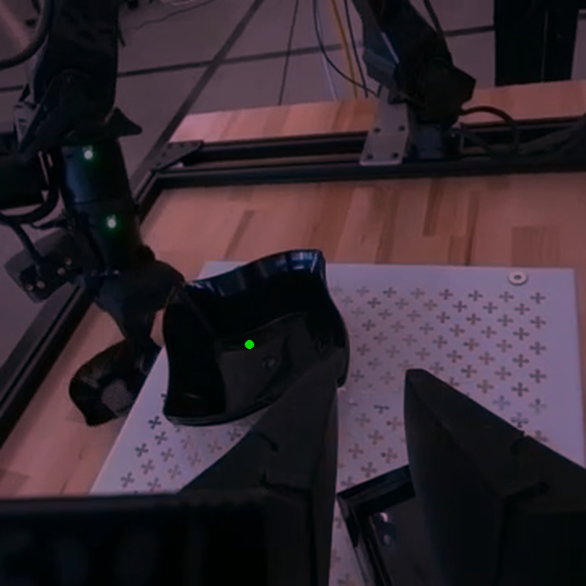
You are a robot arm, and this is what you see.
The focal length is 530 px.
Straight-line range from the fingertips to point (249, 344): 0.192 metres.
